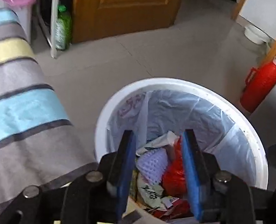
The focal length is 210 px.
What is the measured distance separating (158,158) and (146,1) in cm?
109.5

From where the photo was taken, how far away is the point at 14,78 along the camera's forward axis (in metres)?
0.203

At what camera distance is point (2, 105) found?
0.179 metres

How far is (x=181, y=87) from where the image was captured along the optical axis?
0.341 metres

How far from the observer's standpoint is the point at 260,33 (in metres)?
1.845

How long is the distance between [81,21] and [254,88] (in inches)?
38.12

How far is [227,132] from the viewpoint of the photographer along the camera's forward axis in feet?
1.104

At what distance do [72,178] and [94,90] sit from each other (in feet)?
2.640

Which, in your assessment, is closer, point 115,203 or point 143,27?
point 115,203

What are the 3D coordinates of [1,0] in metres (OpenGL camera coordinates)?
(-0.268, 0.196, -0.300)

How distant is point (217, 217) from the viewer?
0.070 metres

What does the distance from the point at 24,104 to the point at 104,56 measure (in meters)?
0.967

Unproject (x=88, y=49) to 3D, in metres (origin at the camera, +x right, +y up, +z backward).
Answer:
(-0.276, 0.335, -1.107)

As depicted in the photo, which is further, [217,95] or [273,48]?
[273,48]

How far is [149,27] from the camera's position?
1366 millimetres

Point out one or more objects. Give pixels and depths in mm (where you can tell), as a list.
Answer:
- red thermos (260,82): 916 mm
- white trash bin (259,155): 278 mm
- red bag (173,177): 359 mm
- white foam net (151,163)
- pale plastic liner (208,117): 360 mm

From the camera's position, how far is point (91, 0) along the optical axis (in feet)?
3.111

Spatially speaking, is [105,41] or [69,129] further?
[105,41]
